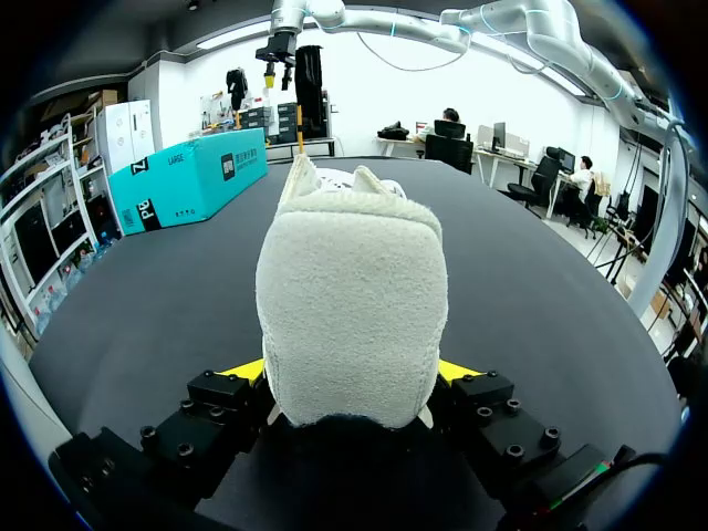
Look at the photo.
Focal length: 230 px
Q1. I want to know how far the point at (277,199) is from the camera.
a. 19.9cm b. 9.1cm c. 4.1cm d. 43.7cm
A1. d. 43.7cm

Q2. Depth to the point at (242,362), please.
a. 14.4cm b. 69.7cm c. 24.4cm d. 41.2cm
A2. a. 14.4cm

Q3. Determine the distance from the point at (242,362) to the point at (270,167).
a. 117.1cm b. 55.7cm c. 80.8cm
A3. c. 80.8cm

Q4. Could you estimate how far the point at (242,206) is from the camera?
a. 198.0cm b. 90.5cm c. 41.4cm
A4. c. 41.4cm

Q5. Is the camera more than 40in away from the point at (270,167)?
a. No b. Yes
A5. a. No

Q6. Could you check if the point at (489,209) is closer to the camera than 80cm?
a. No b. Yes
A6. b. Yes

